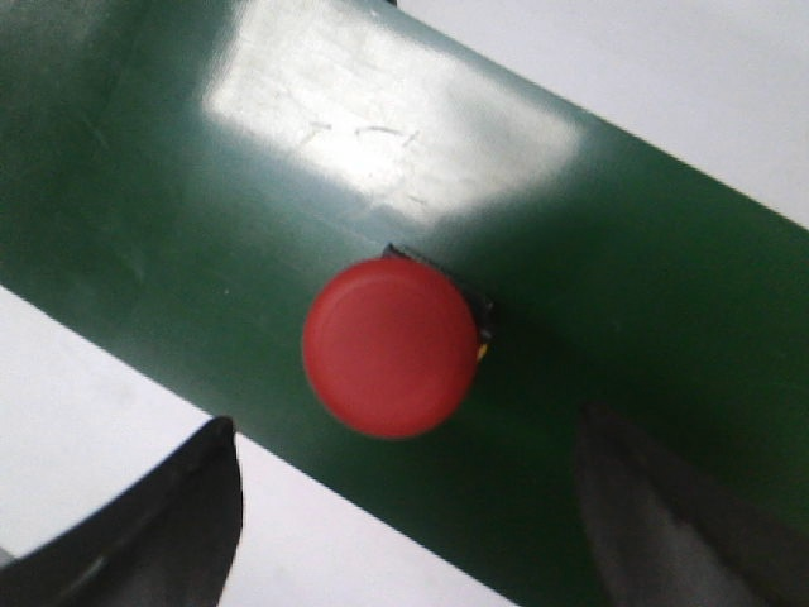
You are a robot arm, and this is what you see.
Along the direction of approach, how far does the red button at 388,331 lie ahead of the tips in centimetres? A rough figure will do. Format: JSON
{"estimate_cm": 2}

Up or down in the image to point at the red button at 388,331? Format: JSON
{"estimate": "up"}

